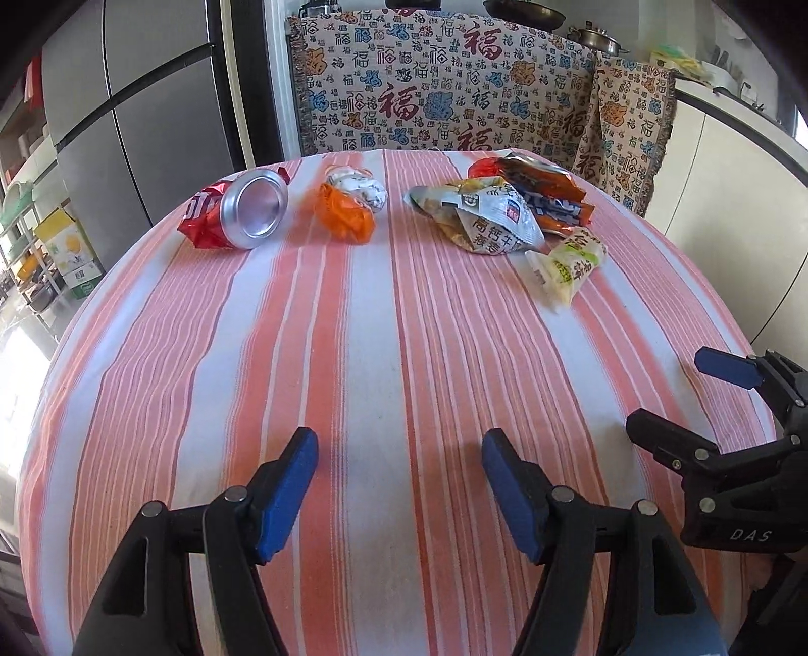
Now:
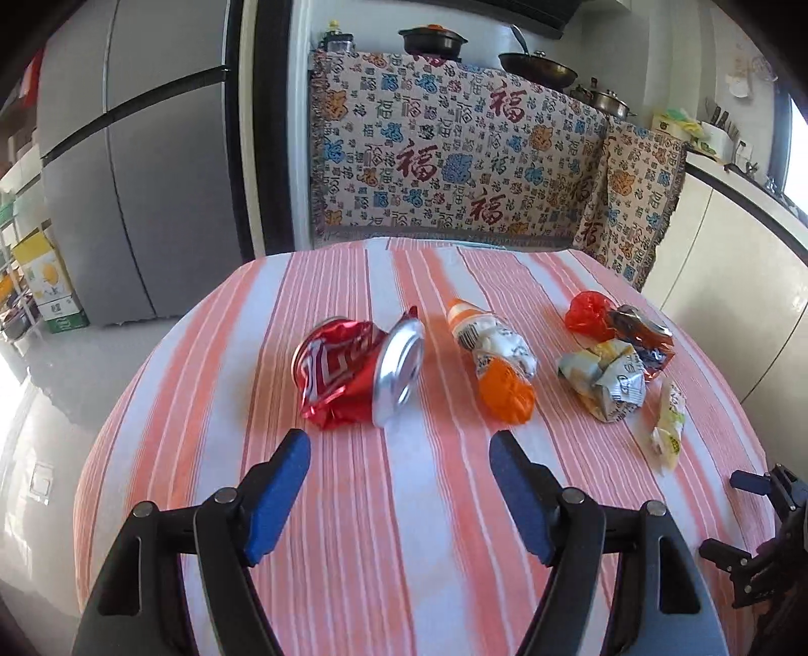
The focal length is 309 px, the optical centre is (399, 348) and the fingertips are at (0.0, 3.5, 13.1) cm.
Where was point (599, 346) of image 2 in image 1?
[464, 182]
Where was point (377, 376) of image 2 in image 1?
[222, 206]
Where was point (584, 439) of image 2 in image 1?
[432, 258]
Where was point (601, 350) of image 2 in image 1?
[462, 183]
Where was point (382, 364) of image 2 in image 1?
[226, 197]
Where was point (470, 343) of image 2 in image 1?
[328, 190]
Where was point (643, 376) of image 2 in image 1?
[521, 209]
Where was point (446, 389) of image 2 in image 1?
[310, 229]
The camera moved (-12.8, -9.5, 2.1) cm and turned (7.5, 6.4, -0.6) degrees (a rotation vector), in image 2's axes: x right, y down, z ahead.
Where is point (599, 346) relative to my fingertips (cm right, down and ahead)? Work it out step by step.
Same point in image 1: (464, 182)
Lens distortion: too large to triangulate
Depth ≈ 20.5 cm
Right of the camera ≈ 15.6 cm
Down from the camera ≈ -0.1 cm
From the fingertips = (right, down, depth) − fingertips = (15.6, -0.1, 20.5) − (0.0, 3.5, 13.1) = (15.6, -3.6, 7.4) cm
Between the fingers? no
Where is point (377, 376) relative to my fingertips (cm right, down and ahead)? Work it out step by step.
Same point in image 1: (222, 206)
Lens distortion: too large to triangulate
Depth ≈ 14.2 cm
Right of the camera = (x − centre x) × depth / focal length = (377 − 399) × 14.2 / 309 = -1.0 cm
Down from the camera = (y − centre y) × depth / focal length = (376 − 348) × 14.2 / 309 = 1.3 cm
From the fingertips = (right, down, depth) − fingertips = (-1.0, 1.3, 14.2) − (0.0, 3.5, 13.1) = (-1.0, -2.2, 1.1) cm
Between the fingers? no
